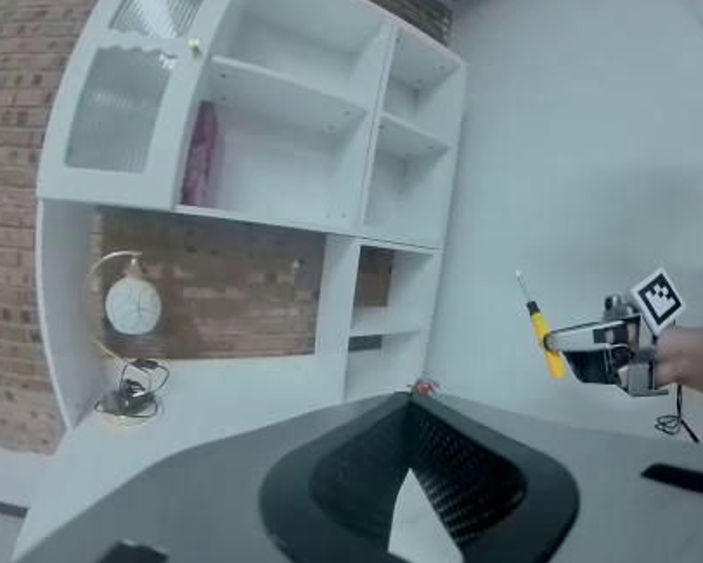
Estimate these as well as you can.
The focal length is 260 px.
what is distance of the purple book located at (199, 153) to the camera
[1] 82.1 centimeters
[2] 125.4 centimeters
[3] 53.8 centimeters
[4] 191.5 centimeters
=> 3
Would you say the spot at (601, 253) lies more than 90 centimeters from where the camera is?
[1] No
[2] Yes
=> 1
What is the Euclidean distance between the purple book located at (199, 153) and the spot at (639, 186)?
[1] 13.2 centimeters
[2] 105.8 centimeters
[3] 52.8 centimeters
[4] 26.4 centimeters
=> 2
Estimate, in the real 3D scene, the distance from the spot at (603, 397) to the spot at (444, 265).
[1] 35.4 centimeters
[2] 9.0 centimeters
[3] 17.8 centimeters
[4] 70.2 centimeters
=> 4
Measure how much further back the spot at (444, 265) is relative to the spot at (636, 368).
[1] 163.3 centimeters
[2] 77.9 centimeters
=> 2
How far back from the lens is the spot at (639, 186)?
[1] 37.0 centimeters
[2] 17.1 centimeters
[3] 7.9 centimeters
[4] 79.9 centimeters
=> 1
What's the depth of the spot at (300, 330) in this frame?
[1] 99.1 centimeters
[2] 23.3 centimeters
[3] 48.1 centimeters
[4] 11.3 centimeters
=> 1
